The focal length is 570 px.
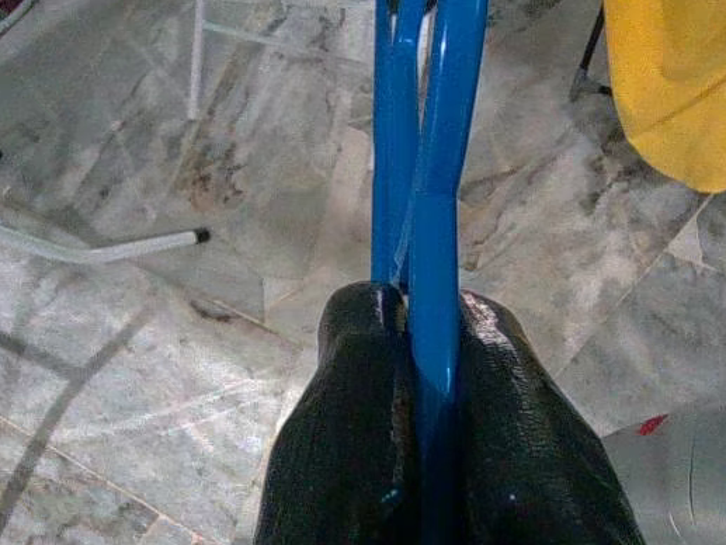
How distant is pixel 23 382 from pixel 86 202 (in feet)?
1.15

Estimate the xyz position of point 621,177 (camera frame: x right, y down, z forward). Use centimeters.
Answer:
(52.3, -19.2, 113.9)

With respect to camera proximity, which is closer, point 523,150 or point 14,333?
point 14,333

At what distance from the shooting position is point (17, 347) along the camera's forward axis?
35.17 inches

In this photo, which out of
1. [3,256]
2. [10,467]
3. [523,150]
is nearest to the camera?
[10,467]

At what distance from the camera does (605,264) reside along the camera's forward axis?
39.95 inches

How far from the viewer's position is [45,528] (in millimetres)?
754

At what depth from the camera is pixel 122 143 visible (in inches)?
44.97

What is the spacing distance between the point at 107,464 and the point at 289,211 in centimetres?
51.4

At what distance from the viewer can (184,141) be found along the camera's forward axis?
1.15m

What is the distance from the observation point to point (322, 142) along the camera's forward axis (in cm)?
116.5

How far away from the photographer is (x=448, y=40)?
7.4cm

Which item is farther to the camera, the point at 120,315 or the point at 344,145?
the point at 344,145

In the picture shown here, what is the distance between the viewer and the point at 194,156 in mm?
1129

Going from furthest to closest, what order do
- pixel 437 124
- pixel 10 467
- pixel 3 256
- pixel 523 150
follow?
pixel 523 150, pixel 3 256, pixel 10 467, pixel 437 124

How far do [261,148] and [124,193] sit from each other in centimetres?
27.5

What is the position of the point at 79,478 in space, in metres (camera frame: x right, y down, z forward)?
(-0.393, 0.286, 0.789)

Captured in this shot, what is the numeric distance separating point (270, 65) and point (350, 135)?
290 millimetres

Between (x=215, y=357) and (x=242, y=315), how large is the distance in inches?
3.27

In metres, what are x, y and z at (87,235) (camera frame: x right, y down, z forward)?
(-0.488, -0.066, 1.014)

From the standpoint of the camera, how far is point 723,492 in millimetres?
254

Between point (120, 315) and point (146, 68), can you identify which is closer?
point (120, 315)

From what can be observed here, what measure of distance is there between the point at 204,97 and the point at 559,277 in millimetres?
820
